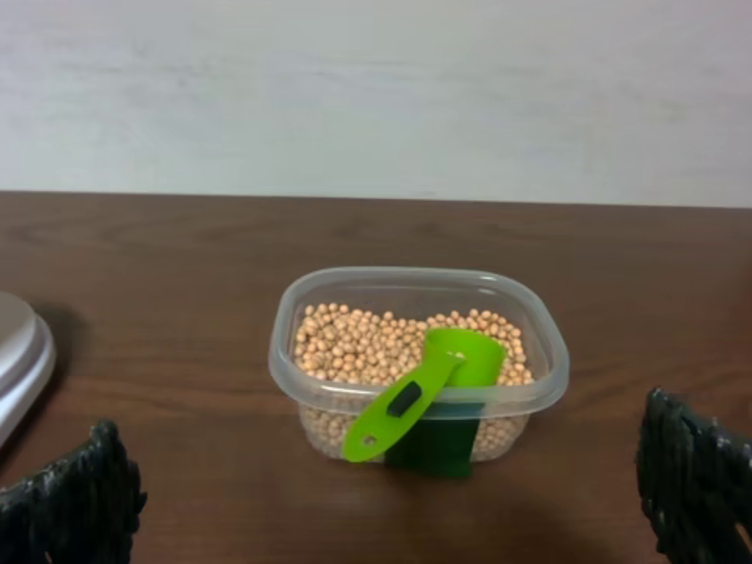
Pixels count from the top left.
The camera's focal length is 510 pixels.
fingertips—the scoop located at (475, 368) distance?
=> I estimate 0.200 m.
